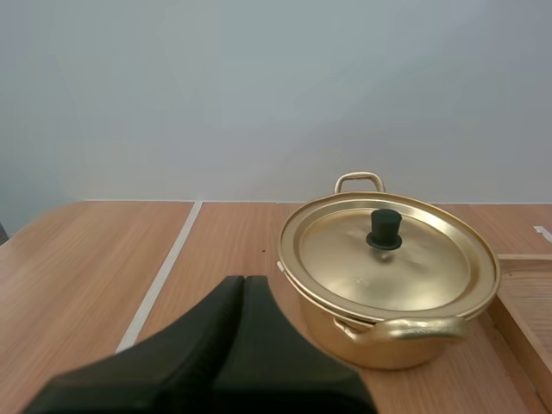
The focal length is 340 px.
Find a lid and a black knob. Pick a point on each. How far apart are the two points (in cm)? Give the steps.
Lid: at (378, 254), depth ≈ 25.7 cm
Black knob: at (384, 237), depth ≈ 26.1 cm
Offset across the image ≈ 1.4 cm
Depth offset = 26.1 − 25.7 = 0.4 cm
Straight-line distance = √(offset across the image² + depth offset²) = √(1.4² + 0.4²) = 1.5 cm
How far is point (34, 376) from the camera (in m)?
0.25
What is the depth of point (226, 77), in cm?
40.8
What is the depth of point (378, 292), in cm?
23.0
